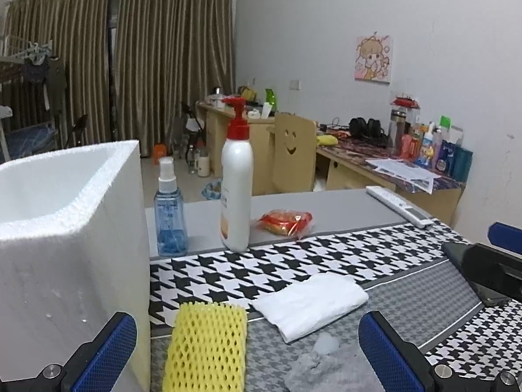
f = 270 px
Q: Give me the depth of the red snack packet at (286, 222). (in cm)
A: 40.6 cm
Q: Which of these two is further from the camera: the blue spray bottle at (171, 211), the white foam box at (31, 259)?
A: the blue spray bottle
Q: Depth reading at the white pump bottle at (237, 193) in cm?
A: 32.5 cm
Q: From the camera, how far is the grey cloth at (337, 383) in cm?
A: 17.6 cm
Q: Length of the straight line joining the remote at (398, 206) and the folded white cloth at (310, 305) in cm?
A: 37.4 cm
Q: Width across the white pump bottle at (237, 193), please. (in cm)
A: 3.8 cm
